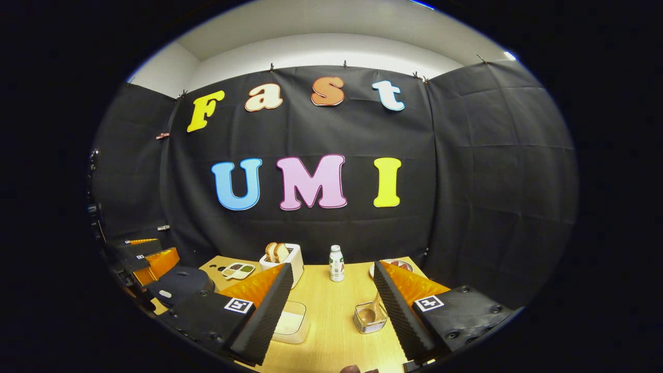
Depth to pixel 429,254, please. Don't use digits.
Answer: nine hundred fifty-two millimetres
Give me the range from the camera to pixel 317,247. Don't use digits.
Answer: eight hundred ninety-two millimetres
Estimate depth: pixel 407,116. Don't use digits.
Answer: nine hundred twenty-four millimetres
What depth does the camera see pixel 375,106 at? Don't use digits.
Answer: nine hundred millimetres
